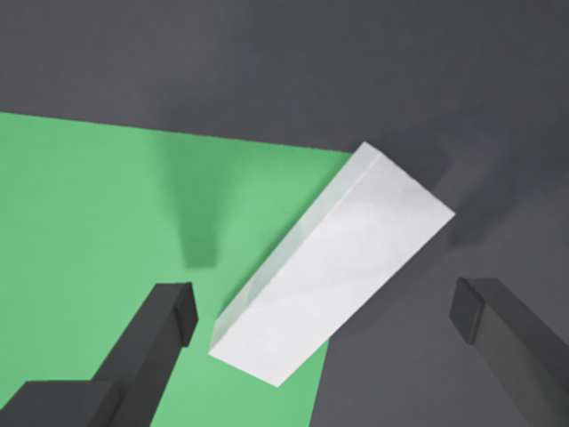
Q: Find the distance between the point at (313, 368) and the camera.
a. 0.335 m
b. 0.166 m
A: b. 0.166 m
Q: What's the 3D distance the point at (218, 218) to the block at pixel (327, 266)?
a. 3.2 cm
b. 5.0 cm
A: b. 5.0 cm
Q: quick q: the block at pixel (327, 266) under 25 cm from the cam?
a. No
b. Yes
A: b. Yes
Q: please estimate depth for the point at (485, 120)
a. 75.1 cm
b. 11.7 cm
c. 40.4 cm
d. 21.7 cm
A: b. 11.7 cm
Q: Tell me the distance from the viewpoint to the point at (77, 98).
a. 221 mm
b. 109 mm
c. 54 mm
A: b. 109 mm
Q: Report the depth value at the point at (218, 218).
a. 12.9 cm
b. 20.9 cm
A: a. 12.9 cm
